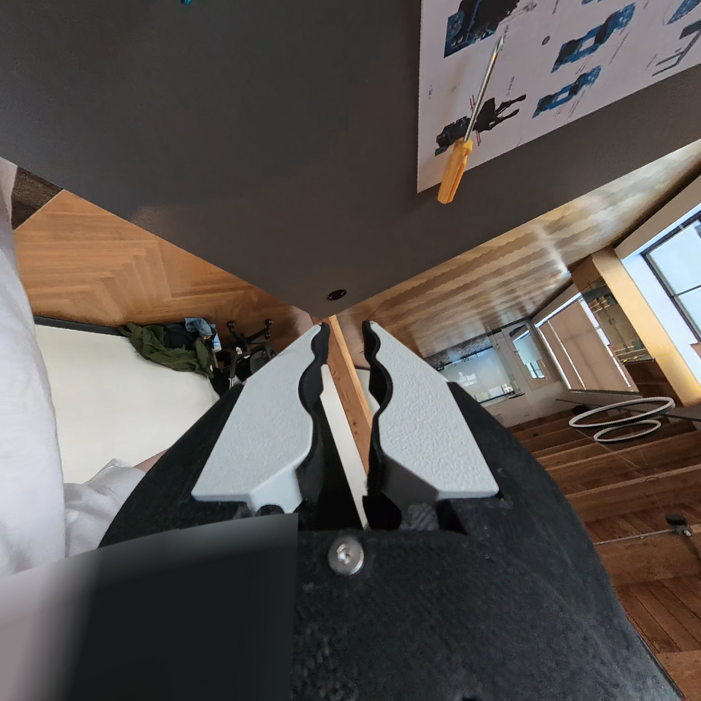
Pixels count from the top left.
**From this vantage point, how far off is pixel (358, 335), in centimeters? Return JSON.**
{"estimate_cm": 481.0}

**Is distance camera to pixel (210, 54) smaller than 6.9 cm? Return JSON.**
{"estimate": false}

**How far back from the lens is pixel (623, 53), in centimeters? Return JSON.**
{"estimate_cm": 24.0}

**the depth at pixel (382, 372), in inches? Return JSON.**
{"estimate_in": 4.0}

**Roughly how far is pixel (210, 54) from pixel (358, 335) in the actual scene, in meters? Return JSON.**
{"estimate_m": 4.661}

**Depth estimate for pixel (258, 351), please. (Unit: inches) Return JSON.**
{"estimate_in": 113.7}

